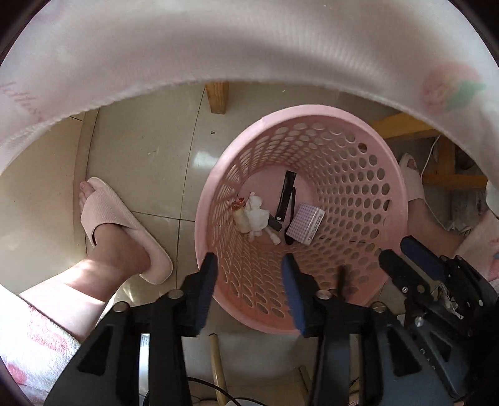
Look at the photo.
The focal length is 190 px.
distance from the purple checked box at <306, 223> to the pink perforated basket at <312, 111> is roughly 24 centimetres
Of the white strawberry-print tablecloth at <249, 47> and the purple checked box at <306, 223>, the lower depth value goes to the white strawberry-print tablecloth.
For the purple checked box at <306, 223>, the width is 5 centimetres.
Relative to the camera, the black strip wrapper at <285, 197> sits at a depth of 38 centimetres.
